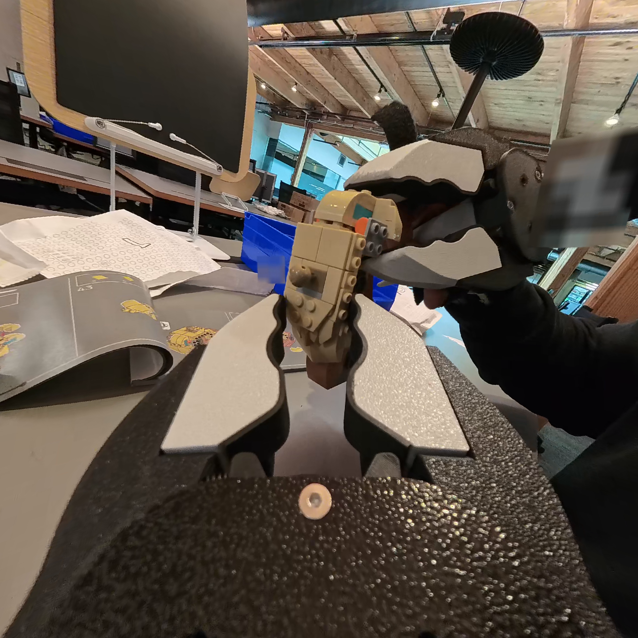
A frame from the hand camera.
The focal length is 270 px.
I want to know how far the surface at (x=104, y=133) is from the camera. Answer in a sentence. Looking through the camera, the surface at (x=104, y=133) is about 41.8cm away.
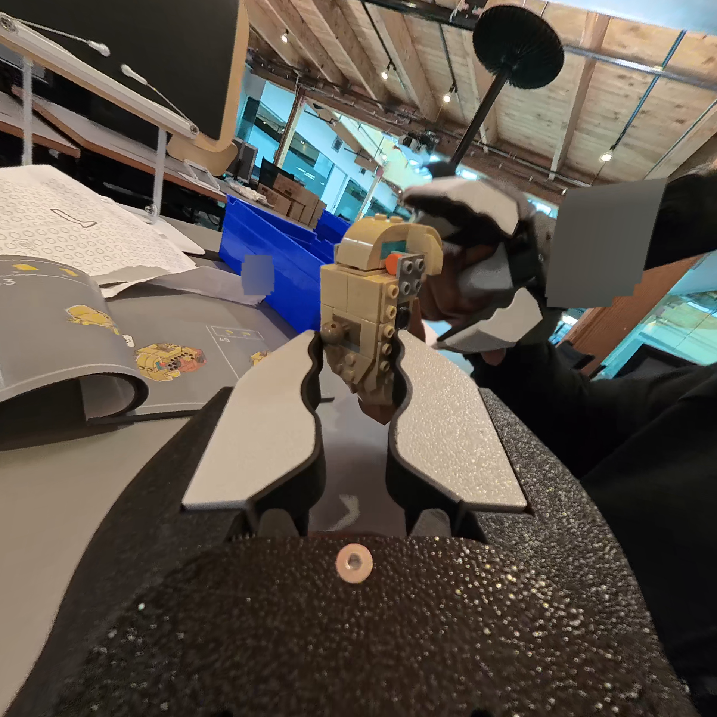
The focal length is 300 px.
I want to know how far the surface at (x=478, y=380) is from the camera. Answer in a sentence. Looking through the camera, the surface at (x=478, y=380) is about 35.7cm away.
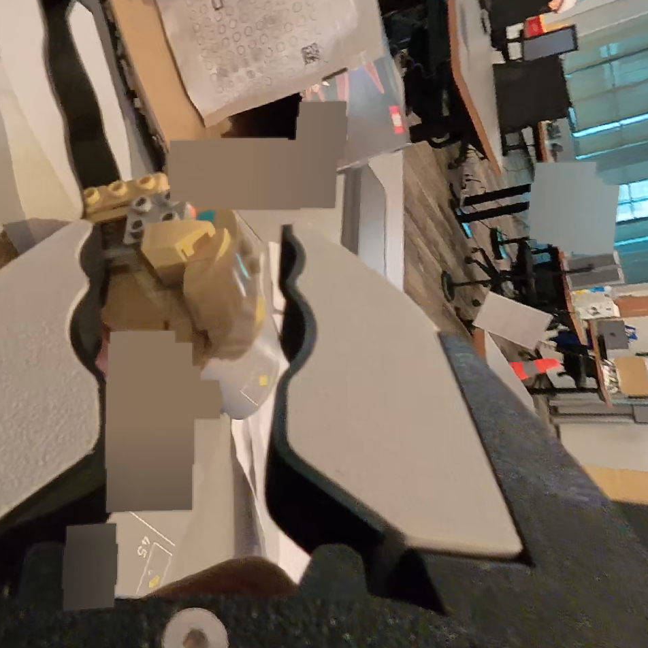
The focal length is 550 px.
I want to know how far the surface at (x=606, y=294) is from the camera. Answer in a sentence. Looking through the camera, the surface at (x=606, y=294) is about 446.1cm away.
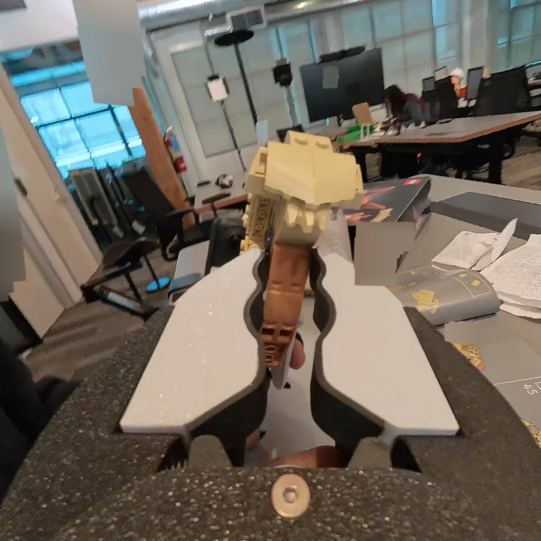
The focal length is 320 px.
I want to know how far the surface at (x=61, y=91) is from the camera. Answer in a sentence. Looking through the camera, the surface at (x=61, y=91) is about 478.6cm away.
